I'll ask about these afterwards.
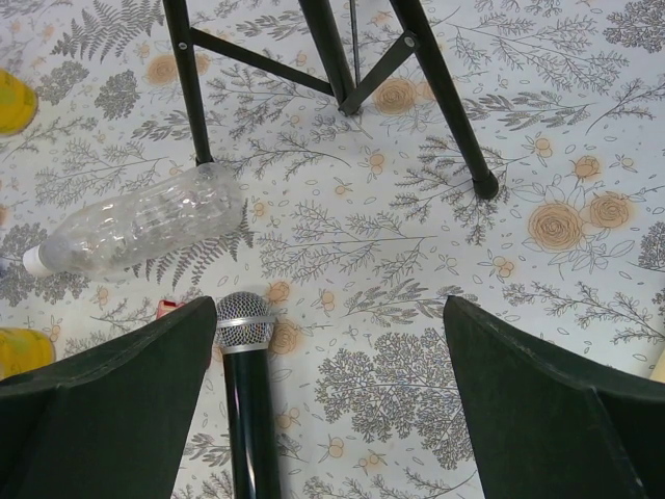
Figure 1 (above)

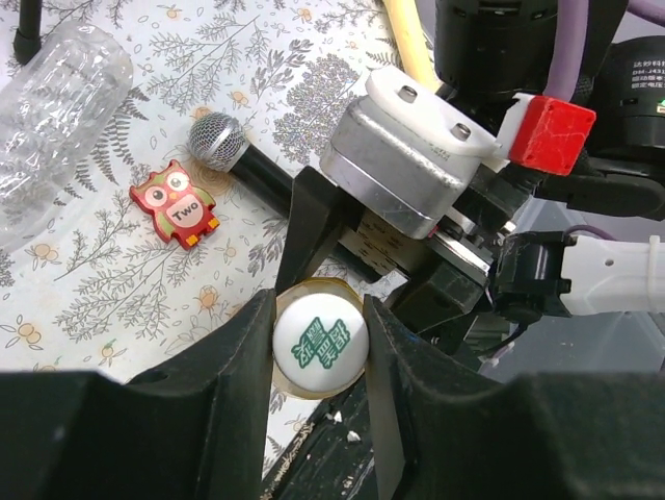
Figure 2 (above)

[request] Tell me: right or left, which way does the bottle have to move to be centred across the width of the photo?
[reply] right
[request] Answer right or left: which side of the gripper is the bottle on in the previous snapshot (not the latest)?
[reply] left
